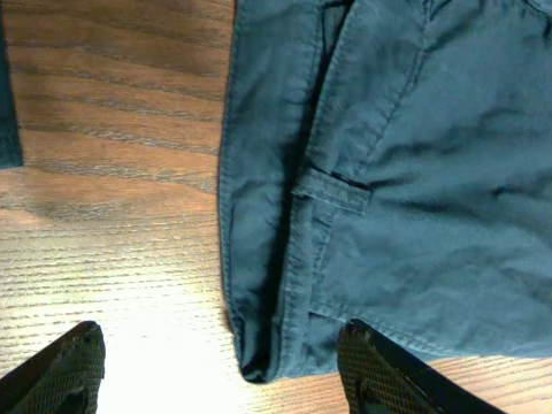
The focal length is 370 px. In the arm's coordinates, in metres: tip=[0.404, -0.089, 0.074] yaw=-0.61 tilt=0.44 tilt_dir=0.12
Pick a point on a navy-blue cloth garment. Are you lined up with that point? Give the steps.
Navy-blue cloth garment: at (405, 155)
Where the gripper would land: (161, 252)
Gap right in the image: about 0.121 m
Gap up in the image: about 0.044 m
Image right, in the arm's axes = (cos(yaw), sin(yaw)) = (cos(-0.61), sin(-0.61)) = (0.820, -0.573)
Image up, in the arm's axes = (-sin(yaw), cos(yaw)) = (0.573, 0.820)
Move = gap right * image right + gap up * image up = 0.121 * (0.820, -0.573) + 0.044 * (0.573, 0.820) = (0.124, -0.033) m
New position = tip + move = (0.404, -0.089) + (0.124, -0.033) = (0.528, -0.122) m
Length of the move = sqrt(0.124^2 + (-0.033)^2) = 0.128 m
Lined up (within 0.02 m)? 0.128 >= 0.02, so no
